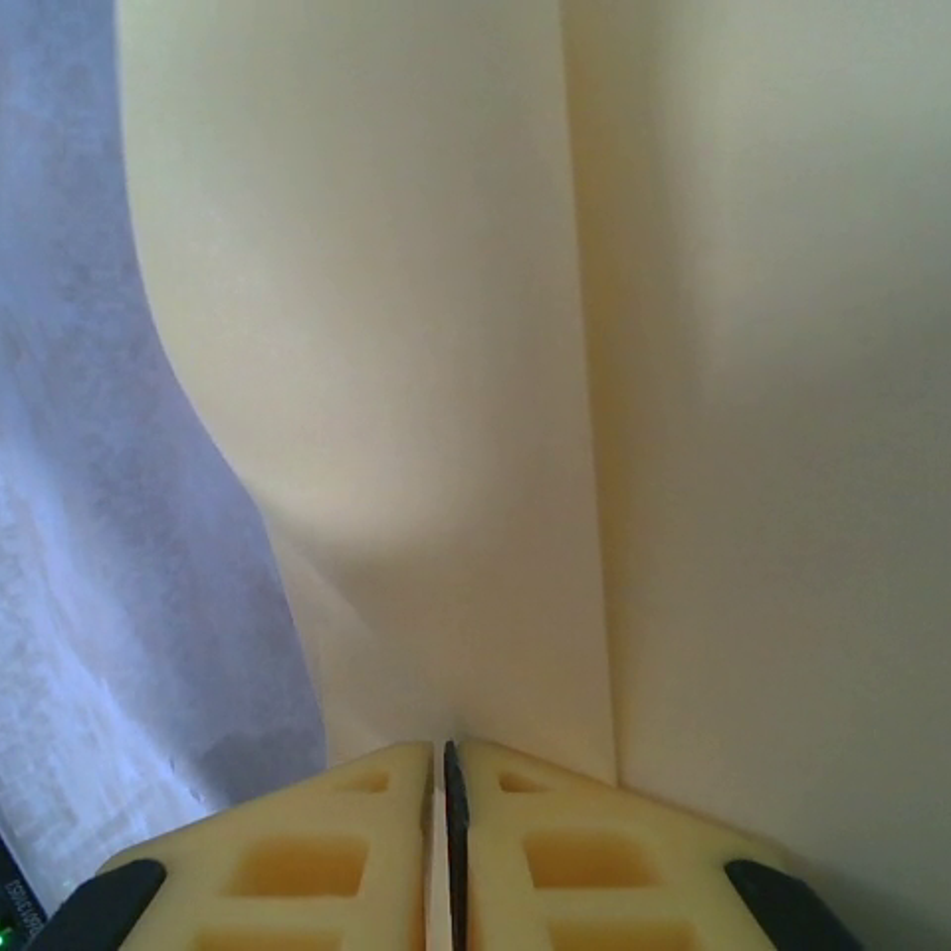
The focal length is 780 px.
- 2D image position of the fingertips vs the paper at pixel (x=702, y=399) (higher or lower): Lower.
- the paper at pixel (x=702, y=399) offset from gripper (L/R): 2.0 cm to the right.
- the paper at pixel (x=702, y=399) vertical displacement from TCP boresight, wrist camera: 5.2 cm up.
